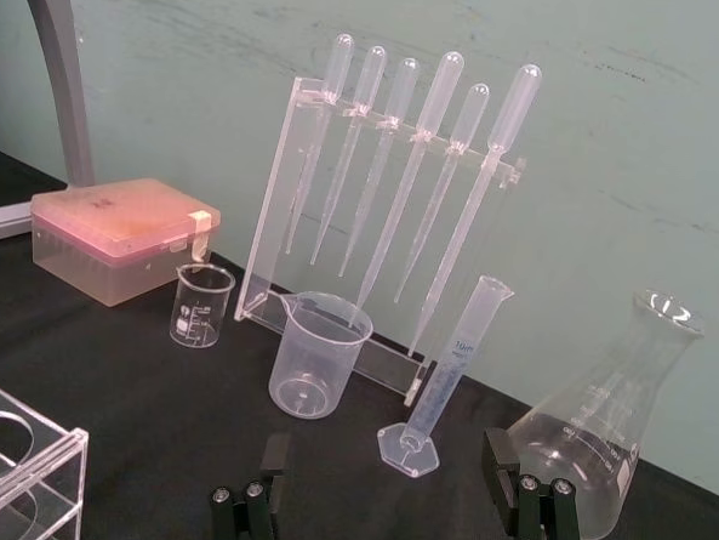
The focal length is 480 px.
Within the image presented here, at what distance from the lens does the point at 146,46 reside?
70.7 centimetres

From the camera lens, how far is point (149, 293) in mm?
376

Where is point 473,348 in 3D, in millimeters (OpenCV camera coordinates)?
(67, 47, 281)

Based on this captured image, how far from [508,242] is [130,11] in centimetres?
63.4

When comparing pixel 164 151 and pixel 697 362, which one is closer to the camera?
pixel 697 362

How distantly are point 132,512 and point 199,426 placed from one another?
0.205 feet

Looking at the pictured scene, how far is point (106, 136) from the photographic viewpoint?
0.785m

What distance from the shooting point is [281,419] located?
305 millimetres

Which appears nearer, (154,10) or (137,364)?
(137,364)

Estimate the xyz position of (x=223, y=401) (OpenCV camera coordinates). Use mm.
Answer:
(-87, 84, 303)

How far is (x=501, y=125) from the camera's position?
0.975ft

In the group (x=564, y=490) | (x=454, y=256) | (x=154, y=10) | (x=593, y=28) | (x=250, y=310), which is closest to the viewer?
(x=564, y=490)

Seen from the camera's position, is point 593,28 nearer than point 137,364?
No

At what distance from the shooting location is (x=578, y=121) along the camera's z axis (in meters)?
0.557

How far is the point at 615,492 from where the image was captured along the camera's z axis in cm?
29.5

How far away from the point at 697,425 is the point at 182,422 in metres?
0.664

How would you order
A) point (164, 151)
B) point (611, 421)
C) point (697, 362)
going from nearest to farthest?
point (611, 421) → point (697, 362) → point (164, 151)

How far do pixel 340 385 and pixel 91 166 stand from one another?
1.010ft

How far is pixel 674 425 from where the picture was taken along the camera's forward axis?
24.97 inches

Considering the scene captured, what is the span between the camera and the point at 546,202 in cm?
59.7

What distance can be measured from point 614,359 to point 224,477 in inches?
9.30

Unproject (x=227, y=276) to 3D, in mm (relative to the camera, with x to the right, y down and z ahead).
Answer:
(-95, 5, 343)

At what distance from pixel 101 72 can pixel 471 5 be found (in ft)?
1.858
